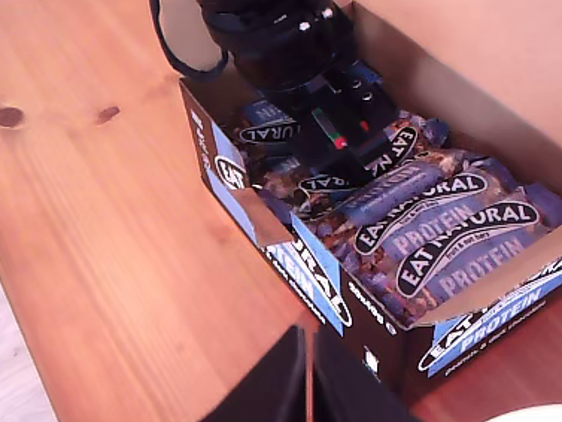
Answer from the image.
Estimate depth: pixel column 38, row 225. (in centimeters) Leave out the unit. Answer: 48.0
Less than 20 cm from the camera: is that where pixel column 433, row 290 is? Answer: no
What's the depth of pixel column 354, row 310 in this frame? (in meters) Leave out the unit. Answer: 0.340
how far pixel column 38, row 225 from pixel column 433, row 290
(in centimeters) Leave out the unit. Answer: 28.9
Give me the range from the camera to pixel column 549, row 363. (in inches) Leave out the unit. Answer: 14.9
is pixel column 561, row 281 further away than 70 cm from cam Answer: no
